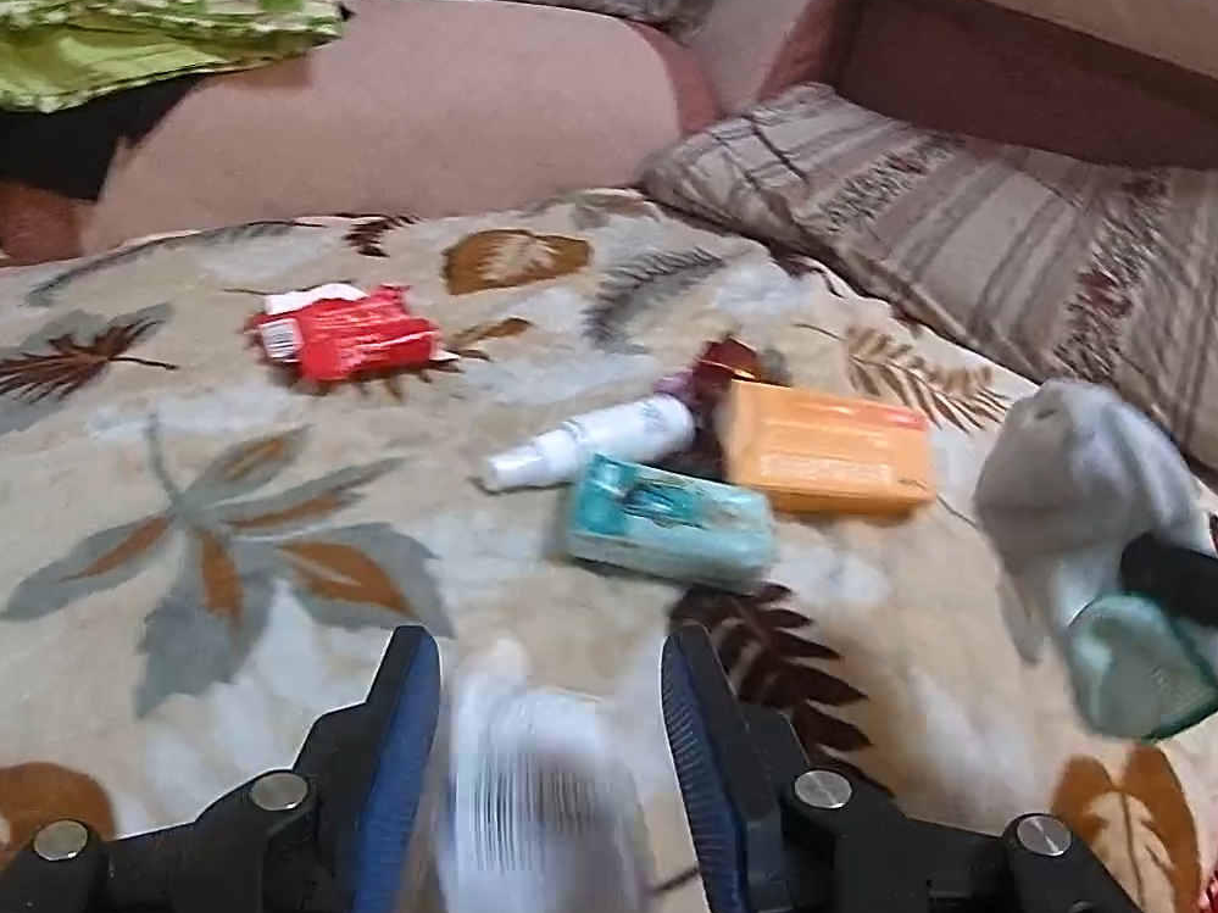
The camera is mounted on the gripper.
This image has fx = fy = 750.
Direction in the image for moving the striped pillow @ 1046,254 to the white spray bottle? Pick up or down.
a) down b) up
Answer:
a
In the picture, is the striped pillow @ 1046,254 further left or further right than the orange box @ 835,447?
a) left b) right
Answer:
b
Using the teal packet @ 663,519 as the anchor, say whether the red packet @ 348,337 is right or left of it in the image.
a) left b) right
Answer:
a
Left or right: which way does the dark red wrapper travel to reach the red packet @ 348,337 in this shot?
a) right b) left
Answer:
b
